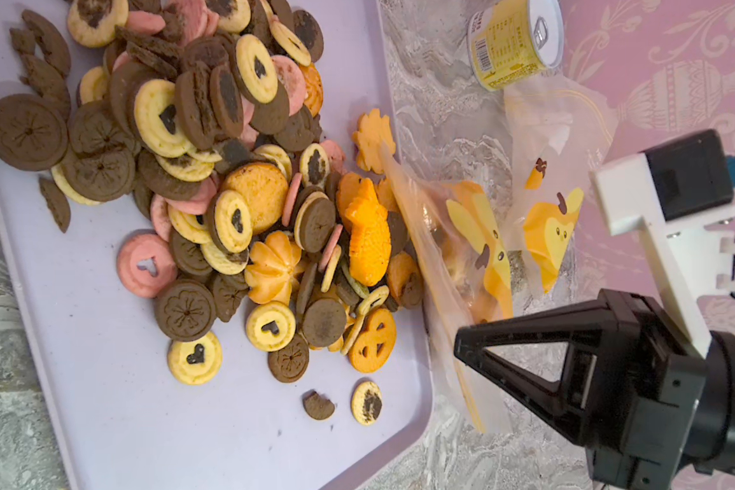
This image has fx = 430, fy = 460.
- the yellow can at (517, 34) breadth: 9.2 centimetres.
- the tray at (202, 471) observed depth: 24.1 centimetres.
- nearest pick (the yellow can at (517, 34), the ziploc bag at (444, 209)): The ziploc bag.
